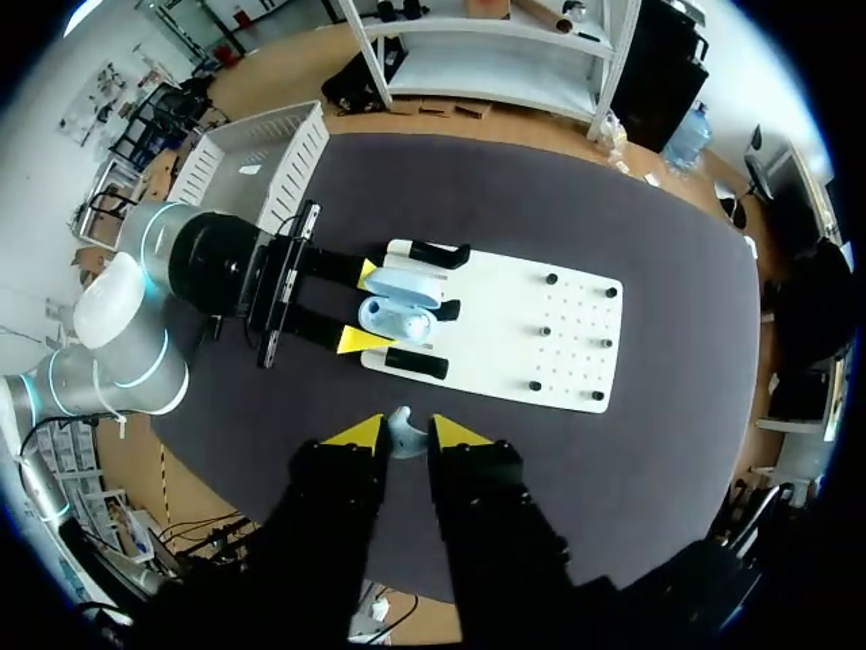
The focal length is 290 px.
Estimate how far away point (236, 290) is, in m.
0.17
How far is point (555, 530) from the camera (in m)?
0.26
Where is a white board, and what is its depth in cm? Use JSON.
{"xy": [497, 351], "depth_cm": 30.2}
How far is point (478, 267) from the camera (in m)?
0.32
